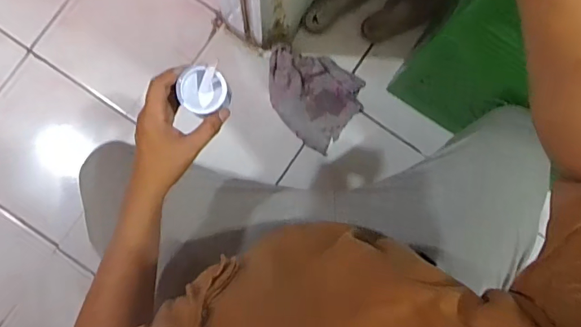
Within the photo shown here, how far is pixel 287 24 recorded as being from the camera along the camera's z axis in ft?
2.972

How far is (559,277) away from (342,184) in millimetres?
656

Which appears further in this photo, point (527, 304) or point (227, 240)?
point (227, 240)

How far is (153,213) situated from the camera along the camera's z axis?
51.9 centimetres

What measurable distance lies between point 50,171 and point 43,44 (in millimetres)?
278

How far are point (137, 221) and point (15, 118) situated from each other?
64.3cm

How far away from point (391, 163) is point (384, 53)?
1.061 ft

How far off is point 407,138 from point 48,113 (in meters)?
0.844

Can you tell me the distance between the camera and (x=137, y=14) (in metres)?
1.039

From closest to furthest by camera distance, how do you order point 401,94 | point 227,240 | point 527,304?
1. point 527,304
2. point 227,240
3. point 401,94

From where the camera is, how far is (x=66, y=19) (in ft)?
3.238

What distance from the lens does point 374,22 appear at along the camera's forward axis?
0.943 m

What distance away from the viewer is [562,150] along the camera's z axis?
0.369 metres

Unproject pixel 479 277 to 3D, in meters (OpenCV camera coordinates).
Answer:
(0.256, 0.154, 0.607)

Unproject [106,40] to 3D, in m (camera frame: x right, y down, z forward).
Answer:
(-0.420, -0.281, 1.024)

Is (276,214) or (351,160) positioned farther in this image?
(351,160)

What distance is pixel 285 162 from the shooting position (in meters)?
0.973

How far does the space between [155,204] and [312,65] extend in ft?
1.739

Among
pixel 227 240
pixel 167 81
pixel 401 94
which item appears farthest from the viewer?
pixel 401 94

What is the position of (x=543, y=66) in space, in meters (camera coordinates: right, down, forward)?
(0.186, -0.071, 0.329)

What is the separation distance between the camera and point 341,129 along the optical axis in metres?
0.970

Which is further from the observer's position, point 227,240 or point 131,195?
point 227,240

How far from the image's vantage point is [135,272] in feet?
1.682
